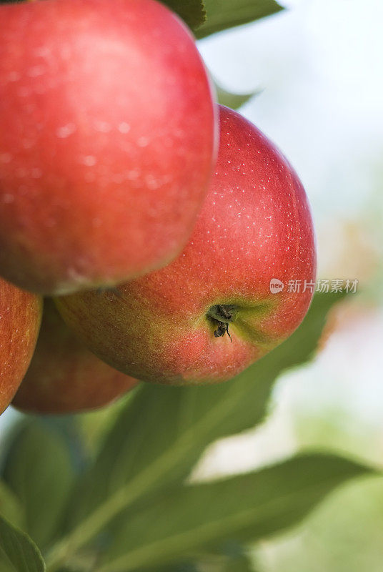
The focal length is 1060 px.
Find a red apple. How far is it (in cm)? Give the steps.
Location: (214, 277)
Endpoints: (134, 375), (295, 174)
Apparent size = √((295 - 134)² + (375 - 174)²) = 258 px
Physical size ≈ 6.4 cm
Distance = focal length · physical size / apparent size = 1060 · 6.4 / 258 = 26.3 cm
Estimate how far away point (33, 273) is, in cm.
21.9
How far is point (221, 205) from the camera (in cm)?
25.7
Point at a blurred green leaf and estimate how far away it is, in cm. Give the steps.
Location: (188, 422)
Endpoints: (72, 513), (340, 298)
Apparent size = √((340 - 72)² + (513 - 298)²) = 344 px
Physical size ≈ 11.9 cm
Distance = focal length · physical size / apparent size = 1060 · 11.9 / 344 = 36.7 cm
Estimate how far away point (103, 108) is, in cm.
21.1
